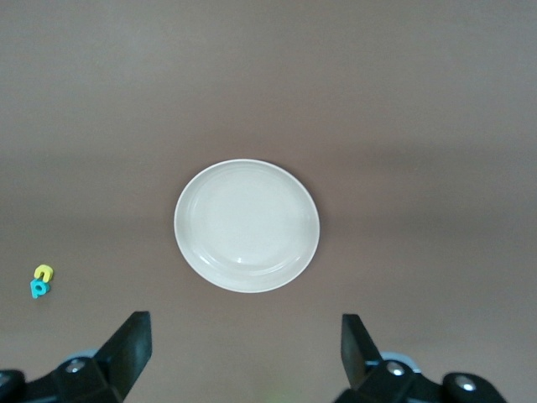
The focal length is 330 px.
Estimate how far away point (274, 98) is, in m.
0.407
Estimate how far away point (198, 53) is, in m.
0.393
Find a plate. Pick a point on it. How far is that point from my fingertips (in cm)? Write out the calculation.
Where the fingertips would meet: pixel (249, 321), depth ≈ 16.4 cm
Plate: pixel (247, 226), depth ≈ 46.2 cm
Forward = object depth - fingertip depth = 46.2 - 16.4 = 29.8 cm
Right of the fingertips ≈ -2.3 cm
Down from the fingertips ≈ -2.6 cm
Total distance = √(forward² + right² + down²) = √(29.8² + (-2.3)² + (-2.6)²) = 30.0 cm
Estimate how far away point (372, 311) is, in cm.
50.3
